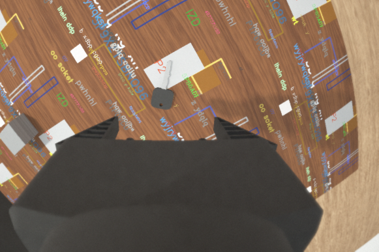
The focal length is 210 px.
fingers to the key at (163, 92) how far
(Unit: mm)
Close to 98 mm.

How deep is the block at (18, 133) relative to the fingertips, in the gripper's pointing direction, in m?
Approximately 0.072 m.

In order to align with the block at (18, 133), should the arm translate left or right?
Easy: left.

